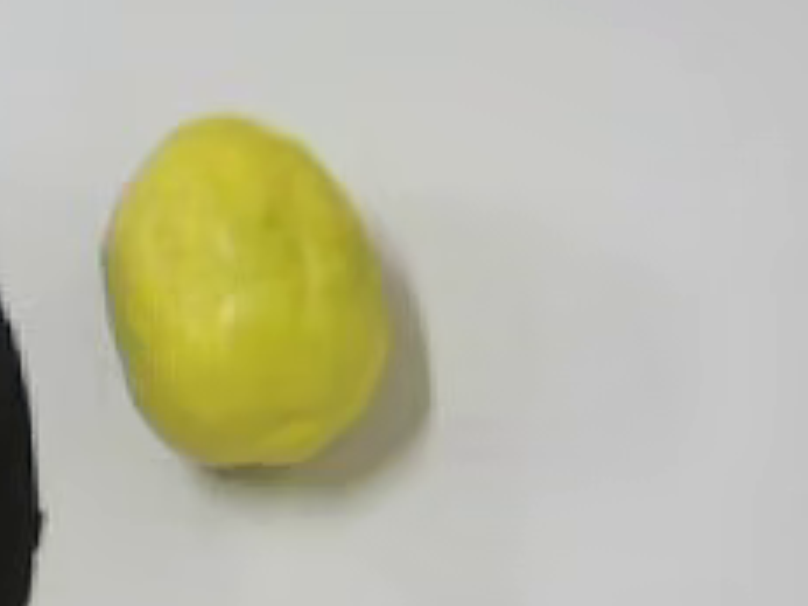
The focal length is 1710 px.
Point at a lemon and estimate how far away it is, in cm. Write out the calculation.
Position in the image: (250, 288)
Edge pixels: (216, 118), (277, 466)
Apparent size = √((277 − 216)² + (466 − 118)²) = 353 px
Physical size ≈ 7.8 cm
Depth = focal length × physical size / apparent size = 1710 × 7.8 / 353 = 37.8 cm
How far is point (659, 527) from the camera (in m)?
0.384
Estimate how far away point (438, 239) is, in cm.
43.0
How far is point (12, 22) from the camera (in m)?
0.479
